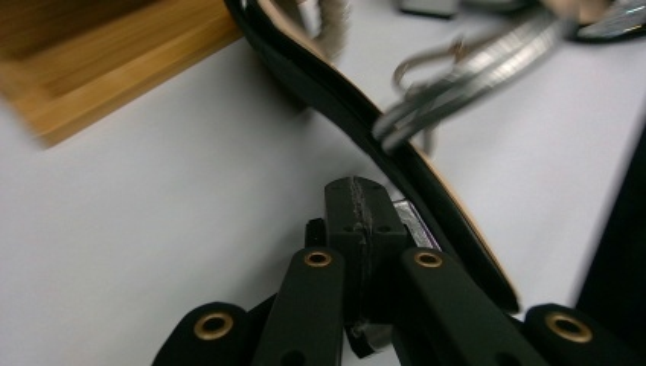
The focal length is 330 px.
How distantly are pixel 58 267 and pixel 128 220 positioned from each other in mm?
36

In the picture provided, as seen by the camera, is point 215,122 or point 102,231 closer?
point 102,231

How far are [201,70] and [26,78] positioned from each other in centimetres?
10.5

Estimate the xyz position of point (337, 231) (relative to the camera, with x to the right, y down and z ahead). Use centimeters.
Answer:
(0.3, 1.1, 8.0)

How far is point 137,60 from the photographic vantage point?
8.49 inches

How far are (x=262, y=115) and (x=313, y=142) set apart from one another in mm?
39

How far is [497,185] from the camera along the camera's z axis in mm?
198

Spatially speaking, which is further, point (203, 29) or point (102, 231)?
point (203, 29)

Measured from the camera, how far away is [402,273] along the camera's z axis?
70 mm

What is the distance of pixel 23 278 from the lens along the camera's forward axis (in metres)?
0.154

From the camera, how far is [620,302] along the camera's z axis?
0.199 meters

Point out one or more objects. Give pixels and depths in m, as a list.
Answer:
- ankle strap [457,84]: 0.094 m
- black sole [425,189]: 0.094 m

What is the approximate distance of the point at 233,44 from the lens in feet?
0.809

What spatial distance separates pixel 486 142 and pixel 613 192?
0.079 meters

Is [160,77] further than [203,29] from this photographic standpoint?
No

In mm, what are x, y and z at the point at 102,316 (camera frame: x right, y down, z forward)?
(-99, 60, 148)

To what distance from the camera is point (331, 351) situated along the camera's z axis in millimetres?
49

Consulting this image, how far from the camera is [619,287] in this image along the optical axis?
20.3cm
